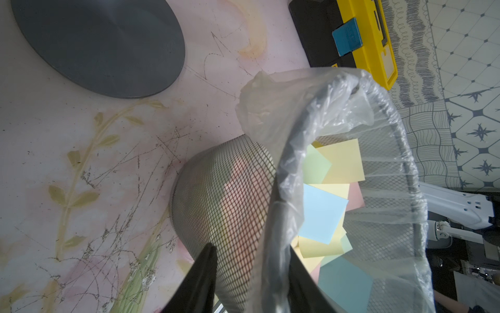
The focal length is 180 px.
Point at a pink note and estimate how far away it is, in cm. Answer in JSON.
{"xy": [356, 202], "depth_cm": 22.5}
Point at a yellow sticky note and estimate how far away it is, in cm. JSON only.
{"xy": [342, 154], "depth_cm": 21.0}
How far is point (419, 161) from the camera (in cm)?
63.5
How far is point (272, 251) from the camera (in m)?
0.071
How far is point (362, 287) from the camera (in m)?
0.201
